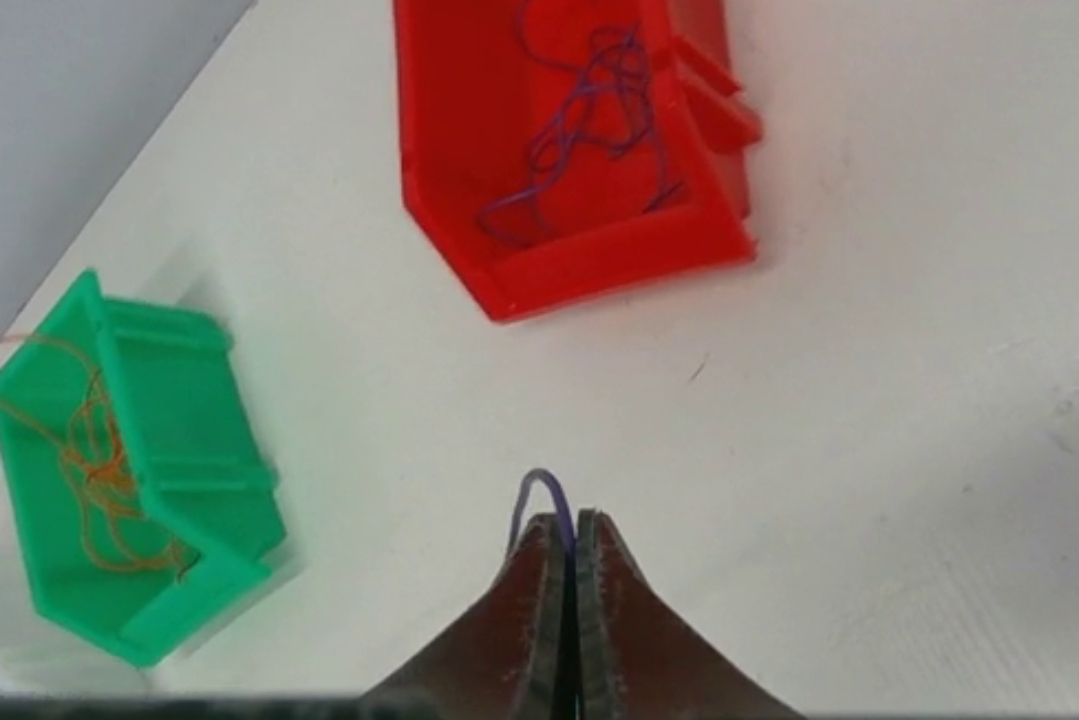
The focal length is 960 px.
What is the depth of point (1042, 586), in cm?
30.6
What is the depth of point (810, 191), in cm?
36.0
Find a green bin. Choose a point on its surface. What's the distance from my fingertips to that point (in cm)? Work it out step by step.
Where the fingertips would meet: at (573, 531), depth ≈ 14.9 cm
Green bin: at (155, 347), depth ≈ 50.0 cm
Forward = object depth − fingertip depth = 50.0 − 14.9 = 35.1 cm
Right of the fingertips ≈ -22.3 cm
Down from the fingertips ≈ -5.4 cm
Straight-line distance = √(forward² + right² + down²) = √(35.1² + (-22.3)² + (-5.4)²) = 41.9 cm
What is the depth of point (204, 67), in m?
0.588
